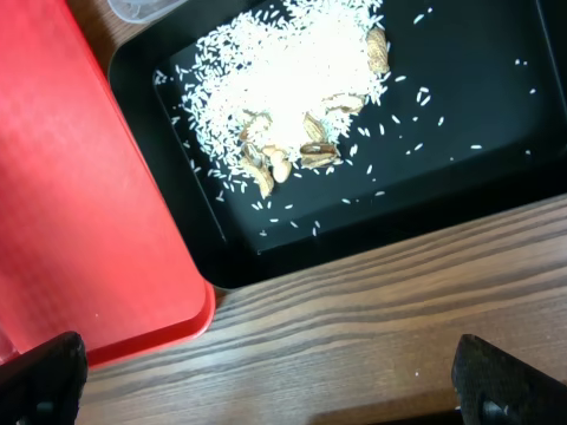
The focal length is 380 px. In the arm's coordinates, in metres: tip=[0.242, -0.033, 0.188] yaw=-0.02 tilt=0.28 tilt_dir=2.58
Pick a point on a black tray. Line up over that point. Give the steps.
Black tray: at (552, 135)
Spot straight below the gripper: (335, 186)
Offset right in the image ≈ 0.130 m
Offset up in the image ≈ 0.041 m
Image right, in the arm's axes = (cos(yaw), sin(yaw)) = (cos(-0.02), sin(-0.02)) = (1.000, -0.020)
Image up, in the arm's axes = (-sin(yaw), cos(yaw)) = (0.020, 1.000)
Move = offset right × image right + offset up × image up = 0.130 × (1.000, -0.020) + 0.041 × (0.020, 1.000) = (0.131, 0.038) m
Target = tip + move = (0.242, -0.033) + (0.131, 0.038) = (0.373, 0.005) m
Length of the move = √(0.131² + 0.038²) = 0.136 m
Lined up before the move (within 0.02 m)? 0.136 ≥ 0.02, so no
